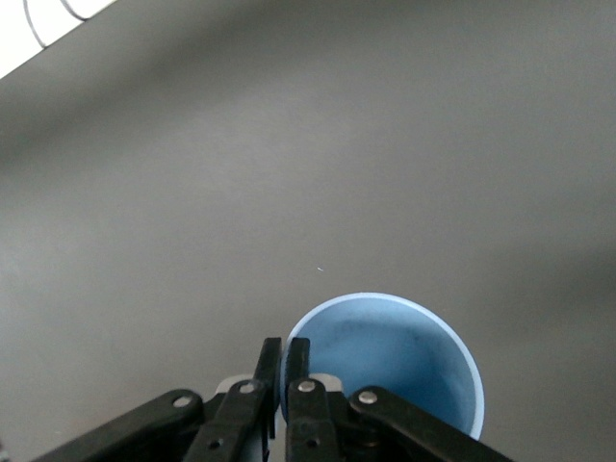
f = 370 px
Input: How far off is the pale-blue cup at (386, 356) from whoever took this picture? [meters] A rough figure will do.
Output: 0.18 meters
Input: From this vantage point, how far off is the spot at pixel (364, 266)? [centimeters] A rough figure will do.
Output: 52 centimeters
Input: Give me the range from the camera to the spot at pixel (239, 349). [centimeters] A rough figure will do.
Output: 61 centimeters
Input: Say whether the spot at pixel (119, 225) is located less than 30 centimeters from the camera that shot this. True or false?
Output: False
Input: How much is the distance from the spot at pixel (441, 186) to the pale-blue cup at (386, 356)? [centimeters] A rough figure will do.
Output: 34 centimeters
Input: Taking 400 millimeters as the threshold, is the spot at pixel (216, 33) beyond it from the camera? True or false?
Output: True
